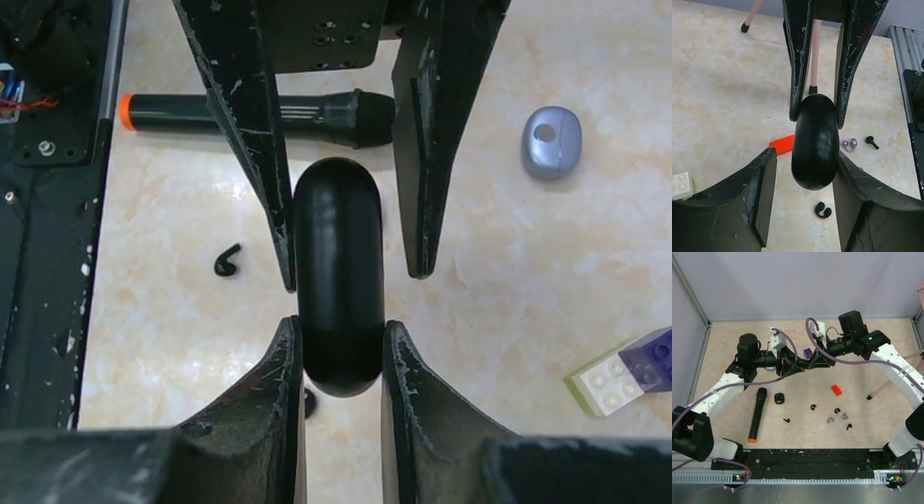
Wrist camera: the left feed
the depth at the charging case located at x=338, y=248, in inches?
5 inches from the camera.
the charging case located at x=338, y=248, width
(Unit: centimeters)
About 2 centimeters.
